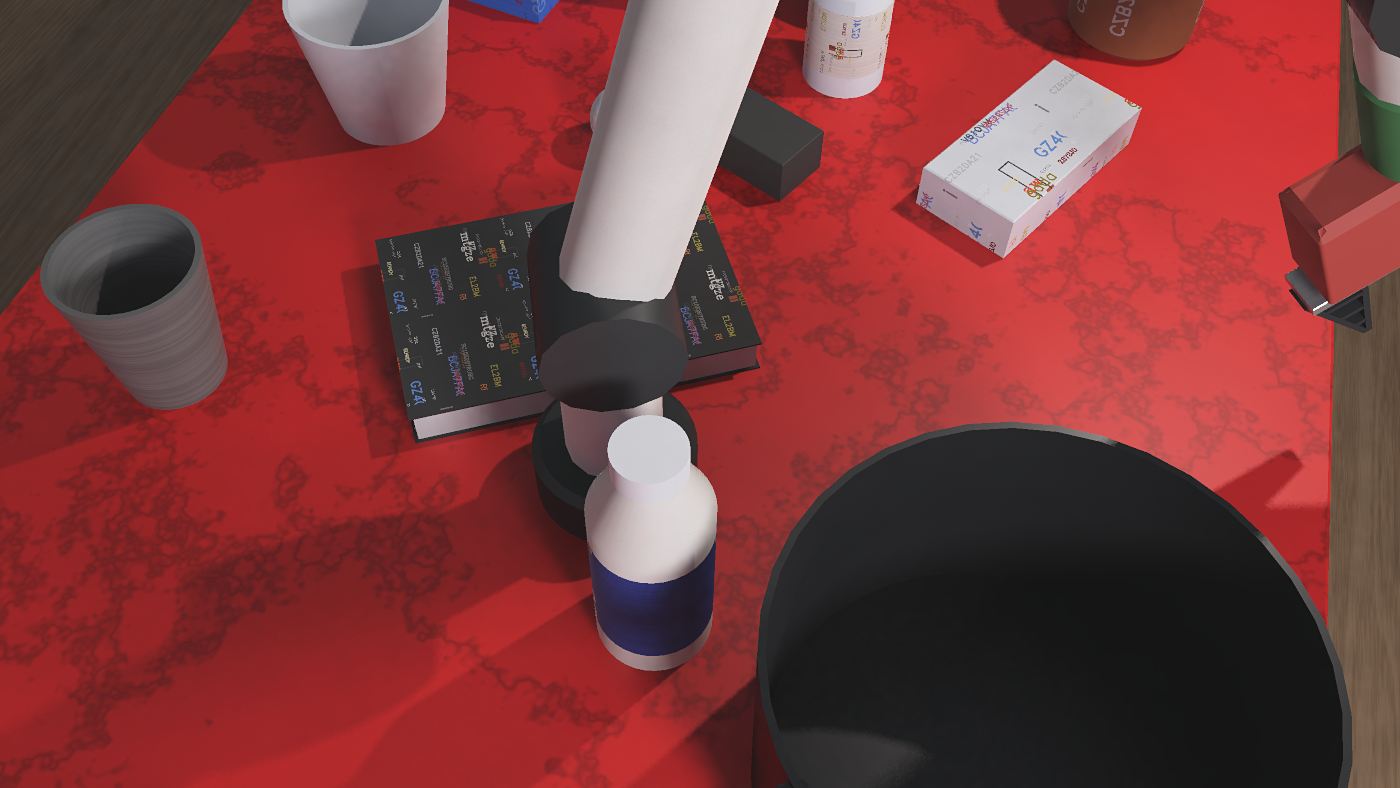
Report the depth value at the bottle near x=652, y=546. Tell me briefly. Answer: I'd estimate 19.3 in.
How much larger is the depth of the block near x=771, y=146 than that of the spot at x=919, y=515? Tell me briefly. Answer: Approximately 6.8 in.
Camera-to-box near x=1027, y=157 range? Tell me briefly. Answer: I'd say 28.3 in.
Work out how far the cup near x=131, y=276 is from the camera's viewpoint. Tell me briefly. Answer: 25.2 in or so.
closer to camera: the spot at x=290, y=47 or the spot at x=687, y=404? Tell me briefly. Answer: The nearer one is the spot at x=687, y=404.
